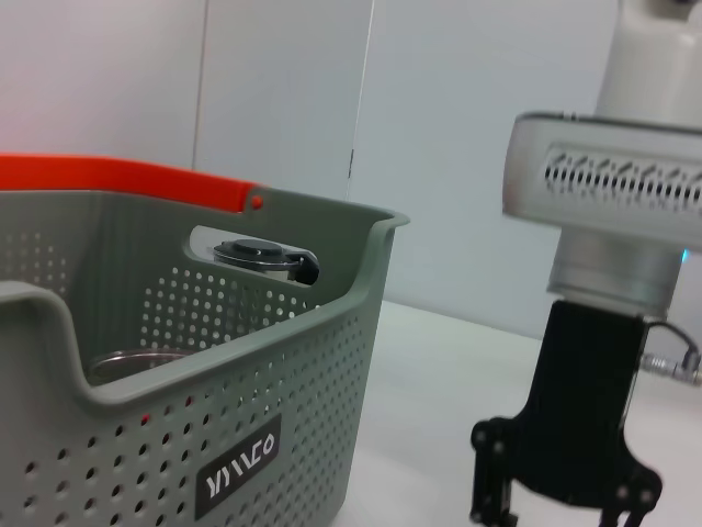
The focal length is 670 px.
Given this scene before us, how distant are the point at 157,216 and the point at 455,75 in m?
0.541

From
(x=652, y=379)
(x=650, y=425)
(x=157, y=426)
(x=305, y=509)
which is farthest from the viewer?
(x=652, y=379)

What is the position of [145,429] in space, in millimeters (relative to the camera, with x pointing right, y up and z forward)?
(-63, -52, 214)

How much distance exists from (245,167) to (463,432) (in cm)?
36.1

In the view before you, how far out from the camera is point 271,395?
281 mm

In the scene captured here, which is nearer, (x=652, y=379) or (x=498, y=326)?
(x=652, y=379)

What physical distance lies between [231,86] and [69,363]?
547mm

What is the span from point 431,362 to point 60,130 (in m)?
0.432

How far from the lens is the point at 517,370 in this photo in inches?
29.15

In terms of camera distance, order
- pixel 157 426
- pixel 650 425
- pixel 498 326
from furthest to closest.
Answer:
pixel 498 326
pixel 650 425
pixel 157 426

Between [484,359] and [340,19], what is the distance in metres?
0.464

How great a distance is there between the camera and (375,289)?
1.208 ft

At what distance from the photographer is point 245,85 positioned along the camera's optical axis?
2.287 feet

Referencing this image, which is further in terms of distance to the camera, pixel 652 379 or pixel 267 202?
pixel 652 379

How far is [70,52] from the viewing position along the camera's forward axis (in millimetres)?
496

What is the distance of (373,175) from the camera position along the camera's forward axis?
970 mm

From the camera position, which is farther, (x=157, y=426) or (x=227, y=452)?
(x=227, y=452)

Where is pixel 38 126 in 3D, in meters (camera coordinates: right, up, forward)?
(-0.219, 0.101, 0.485)

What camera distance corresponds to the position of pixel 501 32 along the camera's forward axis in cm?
86.3

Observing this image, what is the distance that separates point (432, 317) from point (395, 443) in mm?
402

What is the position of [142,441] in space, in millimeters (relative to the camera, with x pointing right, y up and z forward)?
(-64, -55, 214)

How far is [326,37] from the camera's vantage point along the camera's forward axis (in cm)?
83.7

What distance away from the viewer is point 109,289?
1.642 feet
